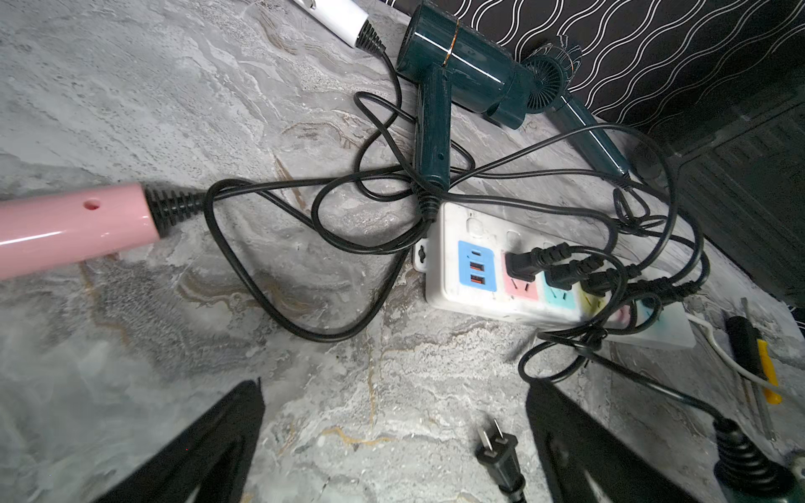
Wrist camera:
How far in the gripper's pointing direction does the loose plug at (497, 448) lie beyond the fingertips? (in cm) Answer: 4.7
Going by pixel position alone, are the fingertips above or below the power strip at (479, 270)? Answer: below
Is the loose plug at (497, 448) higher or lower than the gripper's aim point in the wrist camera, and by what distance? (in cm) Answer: down by 11.7
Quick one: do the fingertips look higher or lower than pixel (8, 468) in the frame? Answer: higher
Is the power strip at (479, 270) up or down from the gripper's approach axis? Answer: down
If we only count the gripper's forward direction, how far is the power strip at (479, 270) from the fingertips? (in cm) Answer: 12.3
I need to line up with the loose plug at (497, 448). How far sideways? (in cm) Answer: right by 6.8
